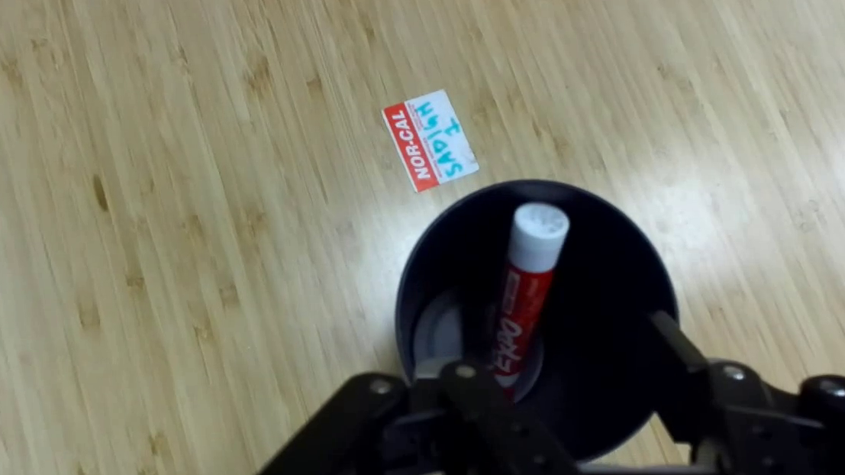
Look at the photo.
[request] What's the minimum gripper opening that fits around the red-and-white sticker located at x=420, y=118?
[reply] Something like 0.037 m.
